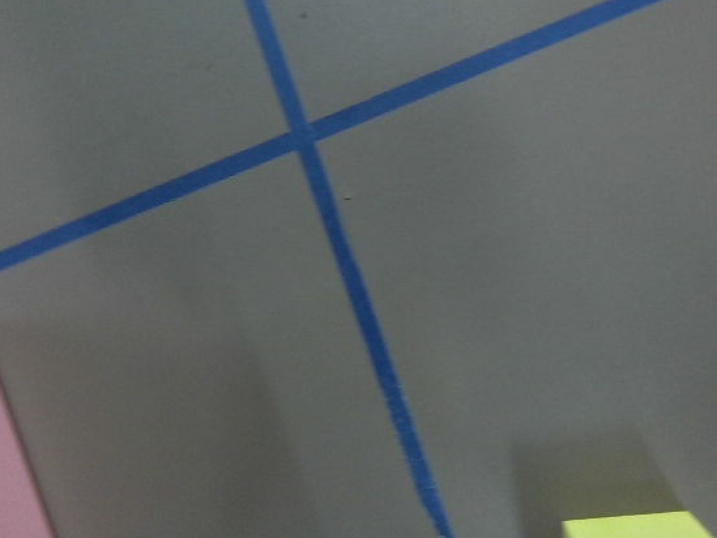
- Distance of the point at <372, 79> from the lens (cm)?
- 30.5 centimeters
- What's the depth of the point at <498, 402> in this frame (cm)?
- 30.9 centimeters
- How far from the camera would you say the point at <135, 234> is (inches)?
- 12.7 inches
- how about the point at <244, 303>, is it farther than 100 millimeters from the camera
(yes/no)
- yes
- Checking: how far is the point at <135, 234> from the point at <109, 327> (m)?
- 0.052 meters
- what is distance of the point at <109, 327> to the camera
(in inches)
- 12.9 inches
